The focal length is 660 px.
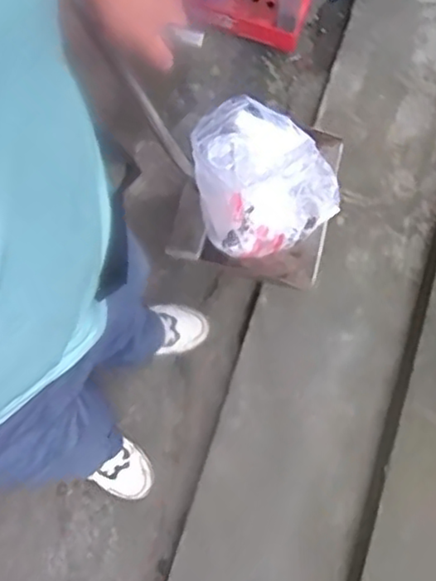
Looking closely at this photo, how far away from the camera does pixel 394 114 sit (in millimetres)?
1379

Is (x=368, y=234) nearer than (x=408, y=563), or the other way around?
(x=408, y=563)

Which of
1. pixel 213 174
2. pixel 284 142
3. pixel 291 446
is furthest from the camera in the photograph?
pixel 291 446

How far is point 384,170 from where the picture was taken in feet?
4.437

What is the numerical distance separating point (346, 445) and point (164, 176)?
0.658m

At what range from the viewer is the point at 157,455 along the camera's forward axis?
4.283 feet

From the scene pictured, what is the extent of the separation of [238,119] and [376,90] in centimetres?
44.4

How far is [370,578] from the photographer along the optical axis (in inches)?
44.33

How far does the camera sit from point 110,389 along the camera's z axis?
1293mm

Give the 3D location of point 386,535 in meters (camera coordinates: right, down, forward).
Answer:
(0.289, 0.413, 1.142)

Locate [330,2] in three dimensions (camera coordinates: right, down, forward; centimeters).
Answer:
(26.1, -67.0, 145.9)

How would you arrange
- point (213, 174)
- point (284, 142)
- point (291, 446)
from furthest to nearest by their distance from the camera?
1. point (291, 446)
2. point (284, 142)
3. point (213, 174)

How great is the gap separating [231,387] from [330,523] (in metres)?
0.307

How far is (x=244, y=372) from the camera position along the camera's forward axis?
1.326 m

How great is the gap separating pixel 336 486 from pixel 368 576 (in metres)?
0.165

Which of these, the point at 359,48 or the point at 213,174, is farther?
the point at 359,48

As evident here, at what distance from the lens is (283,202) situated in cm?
111.4

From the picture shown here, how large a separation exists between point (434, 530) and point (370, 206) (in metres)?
0.615

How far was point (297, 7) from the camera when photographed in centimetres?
131.6

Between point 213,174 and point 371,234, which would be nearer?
point 213,174

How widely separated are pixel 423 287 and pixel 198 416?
516 mm

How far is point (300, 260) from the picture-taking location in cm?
114.3

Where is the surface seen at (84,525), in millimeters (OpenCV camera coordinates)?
(-244, 434, 1312)
